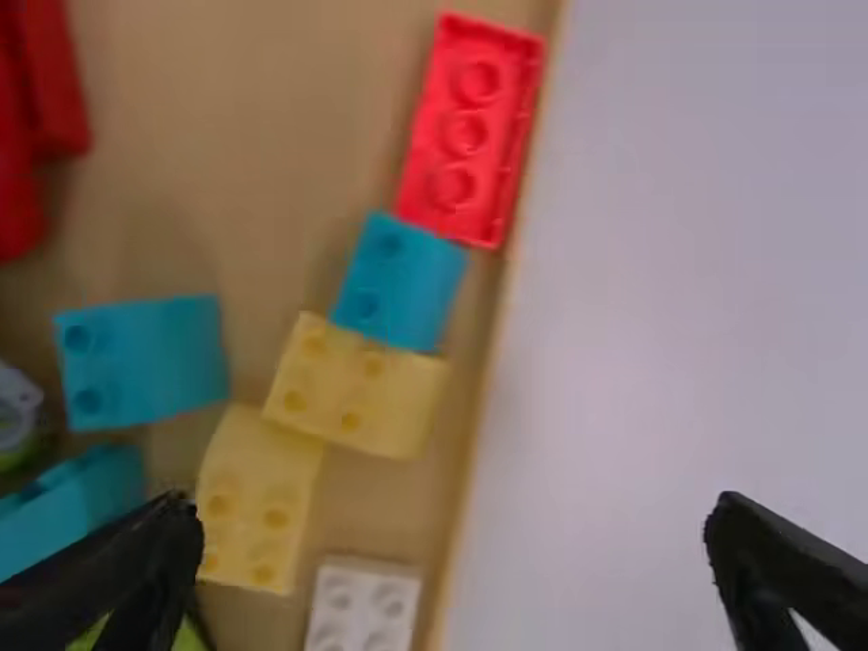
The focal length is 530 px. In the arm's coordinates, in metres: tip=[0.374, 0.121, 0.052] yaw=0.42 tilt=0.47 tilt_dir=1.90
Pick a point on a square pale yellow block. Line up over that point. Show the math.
Square pale yellow block: at (354, 392)
Spot straight below the gripper: (436, 437)
Error right in the image ≈ -0.024 m
Error up in the image ≈ 0.017 m
Image right, in the arm's axes = (cos(yaw), sin(yaw)) = (cos(0.42), sin(0.42)) = (0.913, 0.408)
Image up, in the arm's axes = (-sin(yaw), cos(yaw)) = (-0.408, 0.913)
Move = error right × image right + error up × image up = -0.024 × (0.913, 0.408) + 0.017 × (-0.408, 0.913) = (-0.029, 0.006) m
Goal = tip + move = (0.374, 0.121) + (-0.029, 0.006) = (0.345, 0.127) m
Length of the move = √((-0.029)² + 0.006²) = 0.030 m
Lined up before moving (within 0.02 m)? 0.030 ≥ 0.02, so no
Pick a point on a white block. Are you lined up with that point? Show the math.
White block: at (366, 600)
Spot straight below the gripper: (436, 437)
Error right in the image ≈ -0.023 m
Error up in the image ≈ -0.049 m
Image right, in the arm's axes = (cos(yaw), sin(yaw)) = (cos(0.42), sin(0.42)) = (0.913, 0.408)
Image up, in the arm's axes = (-sin(yaw), cos(yaw)) = (-0.408, 0.913)
Move = error right × image right + error up × image up = -0.023 × (0.913, 0.408) + (-0.049) × (-0.408, 0.913) = (-0.001, -0.054) m
Goal = tip + move = (0.374, 0.121) + (-0.001, -0.054) = (0.373, 0.067) m
Length of the move = √((-0.001)² + (-0.054)²) = 0.054 m
Lined up (within 0.02 m)? 0.054 ≥ 0.02, so no
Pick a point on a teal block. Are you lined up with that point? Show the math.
Teal block: at (404, 274)
Spot straight below the gripper: (436, 437)
Error right in the image ≈ -0.009 m
Error up in the image ≈ 0.050 m
Image right, in the arm's axes = (cos(yaw), sin(yaw)) = (cos(0.42), sin(0.42)) = (0.913, 0.408)
Image up, in the arm's axes = (-sin(yaw), cos(yaw)) = (-0.408, 0.913)
Move = error right × image right + error up × image up = -0.009 × (0.913, 0.408) + 0.050 × (-0.408, 0.913) = (-0.029, 0.042) m
Goal = tip + move = (0.374, 0.121) + (-0.029, 0.042) = (0.345, 0.163) m
Length of the move = √((-0.029)² + 0.042²) = 0.051 m
Lined up (within 0.02 m)? 0.051 ≥ 0.02, so no
